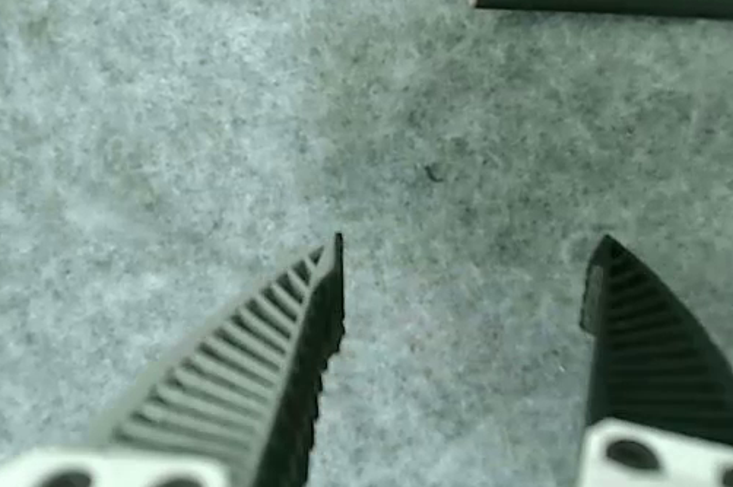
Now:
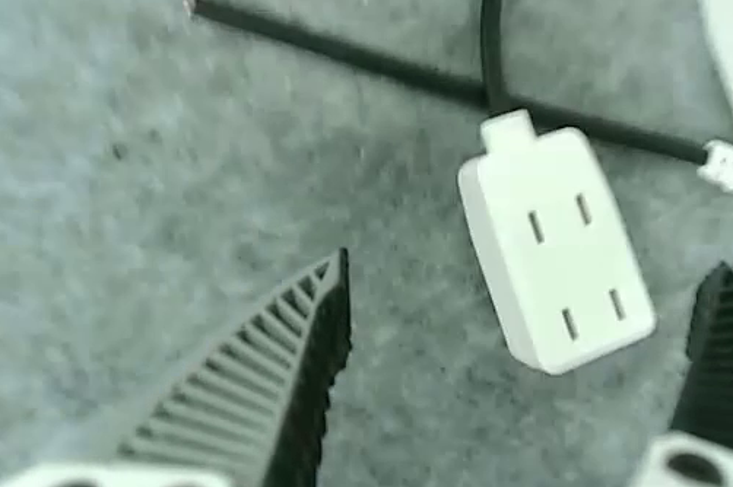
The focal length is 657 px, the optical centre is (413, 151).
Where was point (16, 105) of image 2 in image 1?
[325, 148]
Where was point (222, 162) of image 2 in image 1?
[536, 159]
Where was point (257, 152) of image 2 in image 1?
[570, 139]
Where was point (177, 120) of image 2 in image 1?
[479, 125]
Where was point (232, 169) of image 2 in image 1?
[548, 164]
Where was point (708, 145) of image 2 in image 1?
out of view
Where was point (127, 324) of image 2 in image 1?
[480, 340]
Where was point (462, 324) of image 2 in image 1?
out of view
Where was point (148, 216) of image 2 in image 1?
[474, 230]
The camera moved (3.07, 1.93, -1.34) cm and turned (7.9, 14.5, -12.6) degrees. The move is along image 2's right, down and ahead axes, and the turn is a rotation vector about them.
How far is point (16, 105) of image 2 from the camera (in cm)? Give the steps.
Match in image 1: (325, 148)
Lens distortion: small
With the camera's turn undone = (325, 148) rotated by (-7.9, -14.5, 12.6) degrees = (138, 202)
Shift in x = 138 - 16 = 122 px
Pixels from centre = 138 - 413 = -275 px
Depth = (focal length * move right - pixels from centre * move ahead) / shift = (657 * 3.07 - (-275) * (-1.34)) / 122 = (2016.99 - 368.5) / 122 = 1648.49 / 122 = 13.5 cm
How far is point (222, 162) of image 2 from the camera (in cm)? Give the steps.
Match in image 1: (536, 159)
Lens distortion: small
With the camera's turn undone = (536, 159) rotated by (-7.9, -14.5, 12.6) degrees = (355, 258)
Shift in x = 355 - 222 = 133 px
Pixels from centre = 355 - 413 = -58 px
Depth = (focal length * move right - pixels from centre * move ahead) / shift = (657 * 3.07 - (-58) * (-1.34)) / 133 = (2016.99 - 77.72) / 133 = 1939.27 / 133 = 14.6 cm
